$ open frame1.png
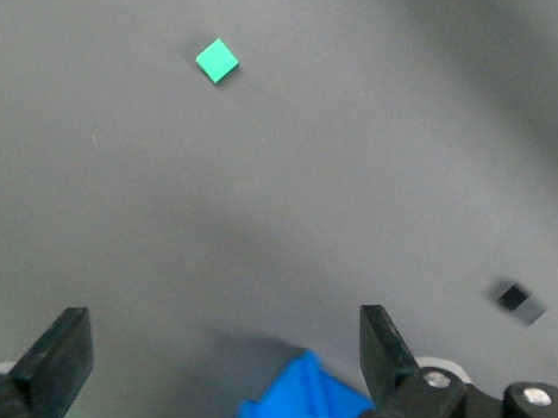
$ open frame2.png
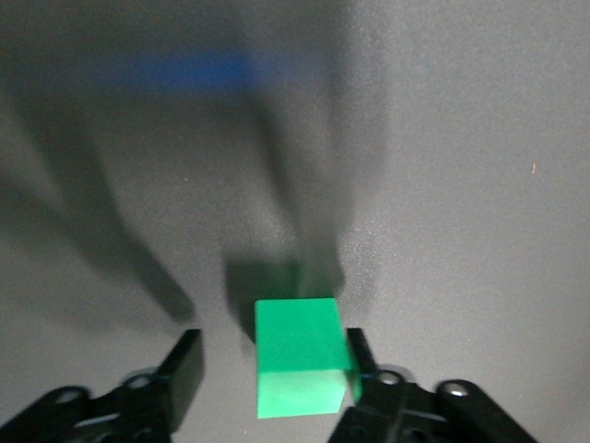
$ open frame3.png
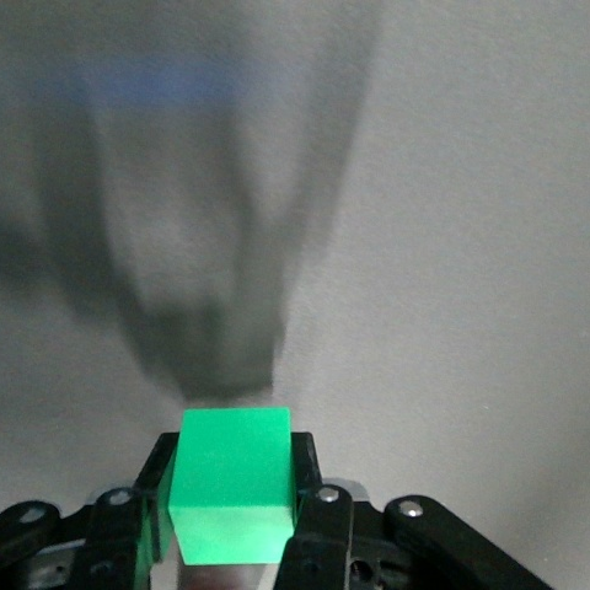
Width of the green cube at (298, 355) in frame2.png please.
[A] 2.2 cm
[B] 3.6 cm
B
